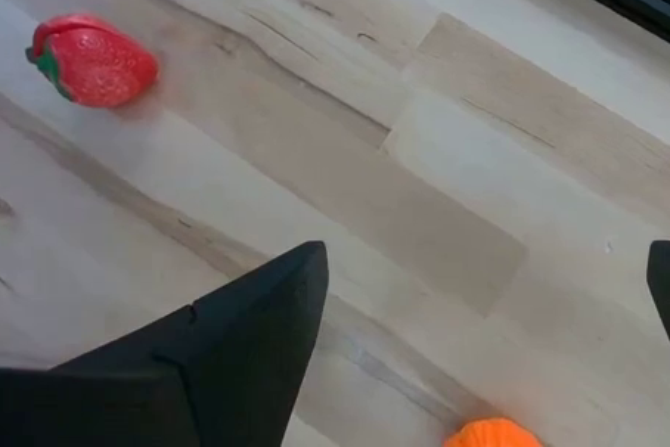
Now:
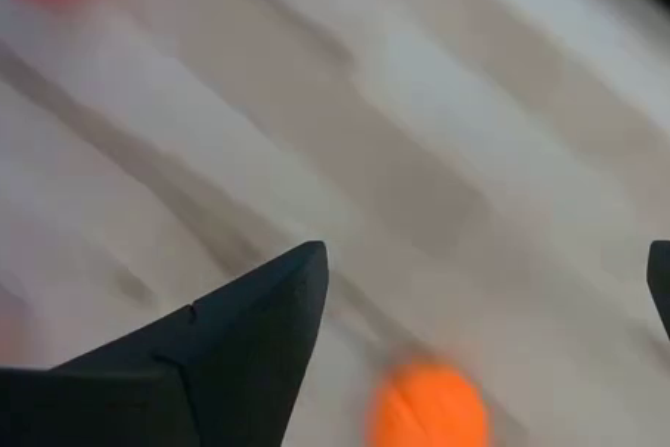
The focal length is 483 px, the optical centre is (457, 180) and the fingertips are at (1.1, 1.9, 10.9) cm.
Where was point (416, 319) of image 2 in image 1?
[472, 372]
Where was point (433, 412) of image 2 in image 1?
out of view
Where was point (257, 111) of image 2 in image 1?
[301, 184]
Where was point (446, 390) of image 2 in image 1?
[505, 438]
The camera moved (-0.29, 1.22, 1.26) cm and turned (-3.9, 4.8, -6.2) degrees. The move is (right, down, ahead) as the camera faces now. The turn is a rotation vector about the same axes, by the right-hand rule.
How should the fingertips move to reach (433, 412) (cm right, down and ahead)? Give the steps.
Same point in image 1: out of view, so can't triangulate
Estimated depth ≈ 19.6 cm
Right of the camera = (x - centre x) * depth / focal length = (433 - 457) * 19.6 / 483 = -1.0 cm
Down from the camera = (y - centre y) * depth / focal length = (412 - 180) * 19.6 / 483 = 9.4 cm
From the fingertips = (right, down, depth) - fingertips = (-1.0, 9.4, 19.6) - (1.1, 1.9, 10.9) = (-2.1, 7.5, 8.7) cm
Between the fingers? no
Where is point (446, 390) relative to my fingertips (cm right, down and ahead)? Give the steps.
Same point in image 1: (505, 438)
Lens distortion: small, but the parallax is too slight for a reliable depth
Estimated depth ≈ 20.3 cm
Right of the camera = (x - centre x) * depth / focal length = (446 - 457) * 20.3 / 483 = -0.5 cm
Down from the camera = (y - centre y) * depth / focal length = (390 - 180) * 20.3 / 483 = 8.8 cm
From the fingertips = (right, down, depth) - fingertips = (-0.5, 8.8, 20.3) - (1.1, 1.9, 10.9) = (-1.6, 6.9, 9.4) cm
Between the fingers? no
